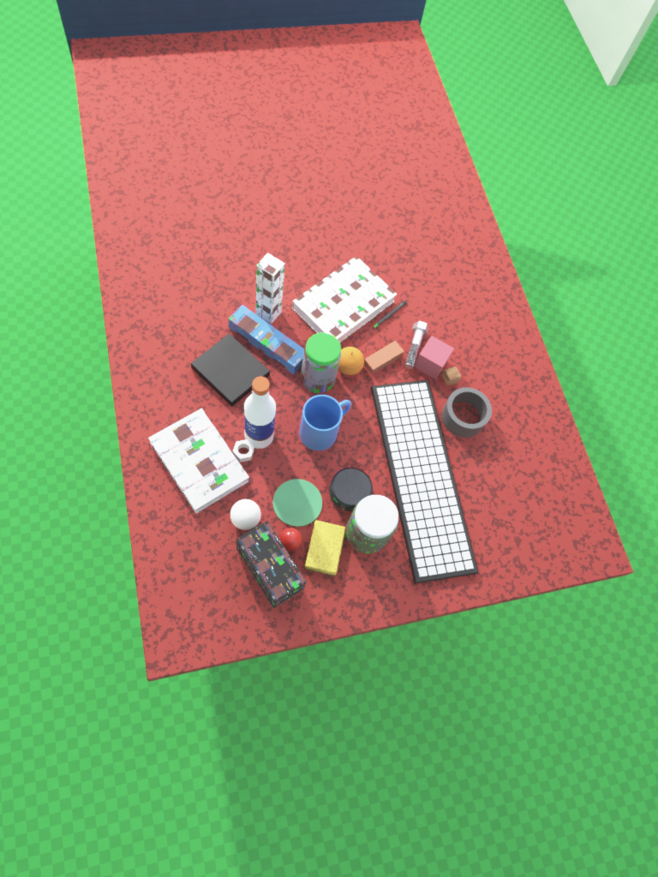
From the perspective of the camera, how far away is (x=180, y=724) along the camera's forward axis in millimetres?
1945

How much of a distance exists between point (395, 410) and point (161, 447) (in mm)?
494

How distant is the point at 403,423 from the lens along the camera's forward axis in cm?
146.9

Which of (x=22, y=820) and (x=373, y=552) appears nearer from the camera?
(x=373, y=552)

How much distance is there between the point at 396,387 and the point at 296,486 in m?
0.313

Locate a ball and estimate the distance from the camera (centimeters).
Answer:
[245,515], 131.1 centimeters

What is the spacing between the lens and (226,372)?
1466 mm

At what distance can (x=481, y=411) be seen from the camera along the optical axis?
59.05 inches

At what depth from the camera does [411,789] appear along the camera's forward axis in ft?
6.374

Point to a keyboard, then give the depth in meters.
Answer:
[423,482], 1.424 meters

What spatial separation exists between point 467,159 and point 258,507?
111.0 centimetres

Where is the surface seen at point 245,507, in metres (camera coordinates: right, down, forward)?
(-0.160, 0.132, 1.316)

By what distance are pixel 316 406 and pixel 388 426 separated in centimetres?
16.3

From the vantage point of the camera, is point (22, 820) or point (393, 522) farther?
point (22, 820)

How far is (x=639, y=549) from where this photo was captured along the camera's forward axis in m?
2.302

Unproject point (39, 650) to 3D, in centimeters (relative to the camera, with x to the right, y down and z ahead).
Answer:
(-83.2, 61.0, 198.3)

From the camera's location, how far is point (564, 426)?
1.527 meters

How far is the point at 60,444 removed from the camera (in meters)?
2.233

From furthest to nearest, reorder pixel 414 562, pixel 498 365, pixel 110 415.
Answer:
pixel 110 415, pixel 498 365, pixel 414 562
